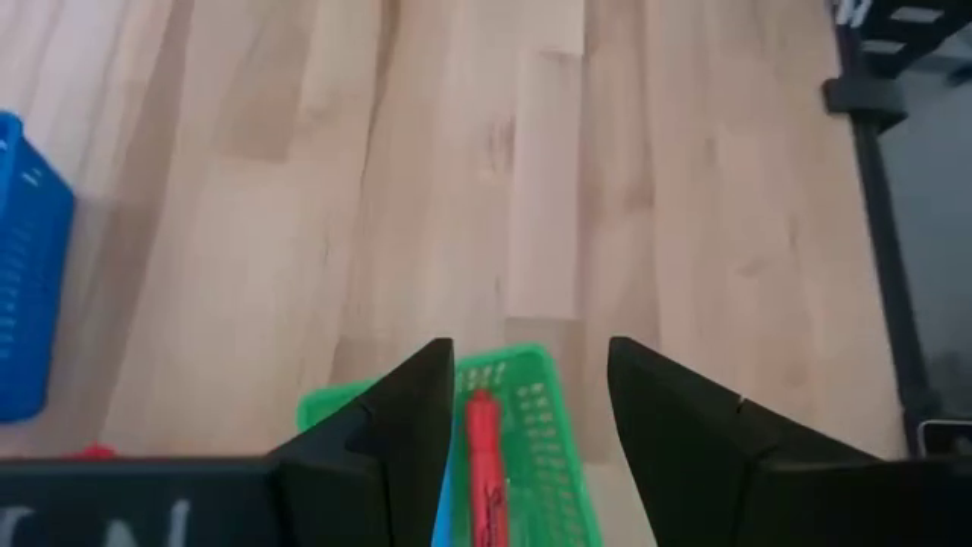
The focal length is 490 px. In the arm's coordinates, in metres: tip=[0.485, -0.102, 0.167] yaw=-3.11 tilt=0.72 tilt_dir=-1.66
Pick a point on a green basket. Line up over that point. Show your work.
Green basket: at (552, 511)
Where the gripper would land: (481, 419)
Error right in the picture ≈ 0.035 m
Error up in the picture ≈ -0.043 m
Picture right, in the arm's axes = (cos(yaw), sin(yaw)) = (cos(-3.11), sin(-3.11)) = (-1.000, -0.032)
Picture up, in the arm's axes = (-sin(yaw), cos(yaw)) = (0.032, -1.000)
Move = error right × picture right + error up × picture up = 0.035 × (-1.000, -0.032) + (-0.043) × (0.032, -1.000) = (-0.036, 0.042) m
New position = tip + move = (0.485, -0.102) + (-0.036, 0.042) = (0.449, -0.060) m
Length of the move = √((-0.036)² + 0.042²) = 0.055 m
Lined up to begin with (within 0.02 m)? 0.055 ≥ 0.02, so no
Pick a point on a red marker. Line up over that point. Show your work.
Red marker: at (491, 518)
Where the gripper would land: (481, 419)
Error right in the picture ≈ 0.005 m
Error up in the picture ≈ -0.045 m
Picture right, in the arm's axes = (cos(yaw), sin(yaw)) = (cos(-3.11), sin(-3.11)) = (-1.000, -0.032)
Picture up, in the arm's axes = (-sin(yaw), cos(yaw)) = (0.032, -1.000)
Move = error right × picture right + error up × picture up = 0.005 × (-1.000, -0.032) + (-0.045) × (0.032, -1.000) = (-0.006, 0.045) m
New position = tip + move = (0.485, -0.102) + (-0.006, 0.045) = (0.479, -0.057) m
Length of the move = √((-0.006)² + 0.045²) = 0.045 m
Lined up to begin with (within 0.02 m)? 0.045 ≥ 0.02, so no
